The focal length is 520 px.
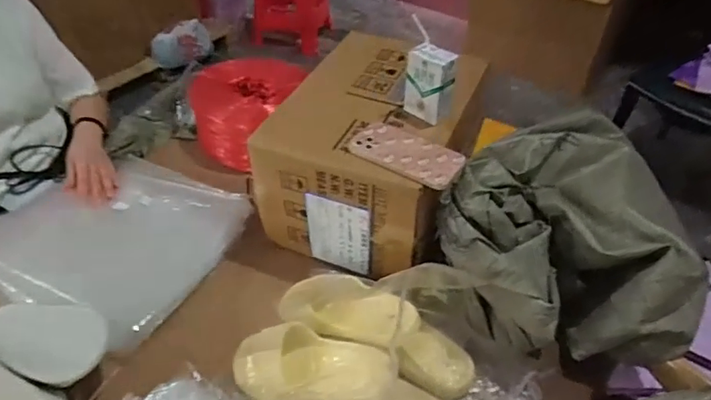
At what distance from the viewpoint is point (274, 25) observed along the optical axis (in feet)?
8.061

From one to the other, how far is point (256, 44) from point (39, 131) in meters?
1.527

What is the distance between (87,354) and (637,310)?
0.712 metres

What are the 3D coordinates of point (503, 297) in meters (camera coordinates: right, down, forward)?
(0.207, 0.137, 0.733)

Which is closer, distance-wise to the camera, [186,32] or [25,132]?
[25,132]

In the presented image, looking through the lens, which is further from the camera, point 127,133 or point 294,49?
point 294,49

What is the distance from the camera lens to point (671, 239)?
27.25 inches

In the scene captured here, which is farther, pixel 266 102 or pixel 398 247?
pixel 266 102

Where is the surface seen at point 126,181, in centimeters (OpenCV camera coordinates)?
(-44.0, -3.5, 100.6)

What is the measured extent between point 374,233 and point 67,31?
1746 mm

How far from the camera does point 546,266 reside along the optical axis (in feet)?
2.398

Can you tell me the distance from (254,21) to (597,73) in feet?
5.017

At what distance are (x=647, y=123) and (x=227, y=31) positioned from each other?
181.1 cm

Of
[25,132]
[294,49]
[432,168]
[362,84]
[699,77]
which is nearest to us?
[432,168]

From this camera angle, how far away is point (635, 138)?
7.132 ft

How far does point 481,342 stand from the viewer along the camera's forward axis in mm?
756

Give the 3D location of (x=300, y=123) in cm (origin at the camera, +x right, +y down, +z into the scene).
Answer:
(-8.3, -11.6, 79.5)

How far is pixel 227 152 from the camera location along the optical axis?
3.604ft

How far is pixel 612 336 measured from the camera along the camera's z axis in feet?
2.251

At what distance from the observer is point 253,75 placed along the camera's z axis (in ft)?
3.701

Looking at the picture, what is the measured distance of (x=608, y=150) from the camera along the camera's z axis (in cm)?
77.3

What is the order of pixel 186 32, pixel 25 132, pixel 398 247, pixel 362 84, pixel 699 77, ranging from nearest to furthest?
pixel 398 247, pixel 362 84, pixel 25 132, pixel 699 77, pixel 186 32

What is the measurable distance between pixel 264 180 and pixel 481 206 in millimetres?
333
